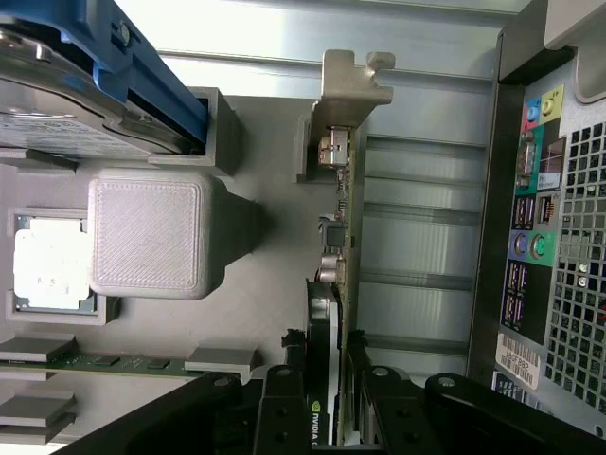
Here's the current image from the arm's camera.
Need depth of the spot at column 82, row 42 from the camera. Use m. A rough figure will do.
The spot at column 82, row 42 sits about 0.08 metres away.

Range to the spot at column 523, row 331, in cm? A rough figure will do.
Approximately 19 centimetres.

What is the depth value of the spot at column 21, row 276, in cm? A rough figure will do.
Somewhere near 21 centimetres.

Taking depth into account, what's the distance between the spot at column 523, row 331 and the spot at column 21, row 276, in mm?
approx 274 millimetres

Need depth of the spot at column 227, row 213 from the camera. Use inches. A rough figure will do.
The depth is 4 inches.

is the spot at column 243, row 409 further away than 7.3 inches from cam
no

